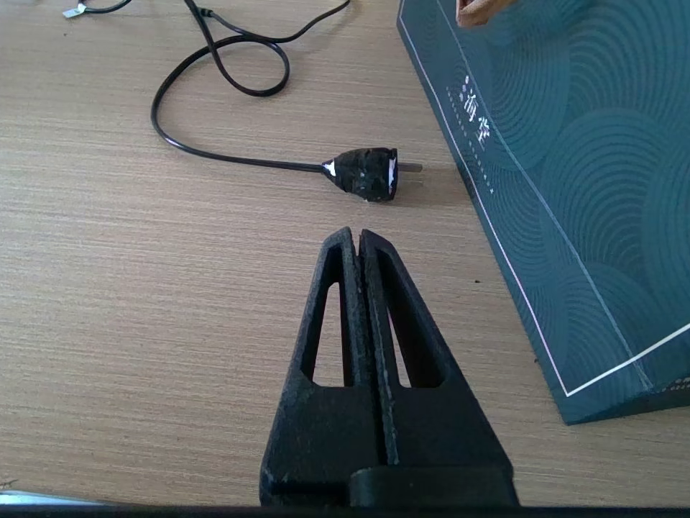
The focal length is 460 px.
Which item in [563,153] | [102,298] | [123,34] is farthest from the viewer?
[123,34]

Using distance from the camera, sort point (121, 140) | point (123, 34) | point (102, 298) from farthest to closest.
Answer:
point (123, 34), point (121, 140), point (102, 298)

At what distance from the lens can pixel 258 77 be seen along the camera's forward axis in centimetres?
32.7

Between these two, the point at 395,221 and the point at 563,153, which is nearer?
the point at 563,153

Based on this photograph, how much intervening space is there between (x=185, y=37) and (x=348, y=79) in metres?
0.132

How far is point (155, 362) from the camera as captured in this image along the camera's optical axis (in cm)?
21.5

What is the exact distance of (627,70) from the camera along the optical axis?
152 mm

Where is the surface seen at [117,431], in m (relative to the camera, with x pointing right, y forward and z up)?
(-0.101, 0.198, -0.076)

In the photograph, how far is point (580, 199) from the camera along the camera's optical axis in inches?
7.15

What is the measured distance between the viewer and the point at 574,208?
0.610 feet

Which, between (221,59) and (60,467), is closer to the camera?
(60,467)

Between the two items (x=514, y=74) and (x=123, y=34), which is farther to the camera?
(x=123, y=34)

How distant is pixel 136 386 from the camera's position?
20.8cm

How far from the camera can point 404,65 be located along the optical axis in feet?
1.124

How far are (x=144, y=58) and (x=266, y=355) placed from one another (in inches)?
9.86

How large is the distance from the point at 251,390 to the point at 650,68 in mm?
191

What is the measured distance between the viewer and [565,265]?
195 millimetres

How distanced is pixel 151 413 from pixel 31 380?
0.202 feet

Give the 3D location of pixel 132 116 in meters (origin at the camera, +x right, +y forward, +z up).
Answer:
(-0.143, 0.301, 0.096)

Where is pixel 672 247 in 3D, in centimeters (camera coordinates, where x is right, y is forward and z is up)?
(9.8, 14.4, 0.4)

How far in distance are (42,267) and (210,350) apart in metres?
0.107

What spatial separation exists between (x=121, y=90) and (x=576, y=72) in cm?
28.4

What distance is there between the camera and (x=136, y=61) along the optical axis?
12.99 inches
